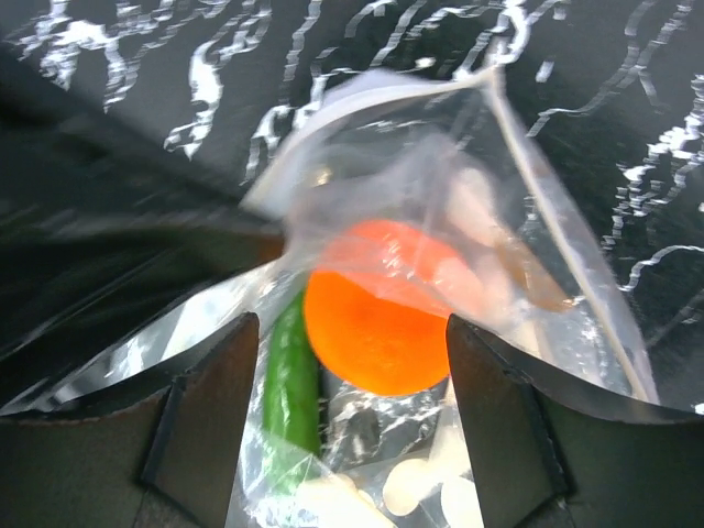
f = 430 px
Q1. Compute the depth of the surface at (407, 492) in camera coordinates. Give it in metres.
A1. 0.227 m.

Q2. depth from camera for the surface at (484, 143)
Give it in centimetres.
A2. 21.9 cm.

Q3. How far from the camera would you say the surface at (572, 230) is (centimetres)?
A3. 21.6 cm.

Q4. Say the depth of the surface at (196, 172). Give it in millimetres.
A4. 100 mm.

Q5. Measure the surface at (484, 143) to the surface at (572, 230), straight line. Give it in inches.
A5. 2.5 in.

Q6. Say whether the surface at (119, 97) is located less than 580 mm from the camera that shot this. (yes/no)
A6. Yes.

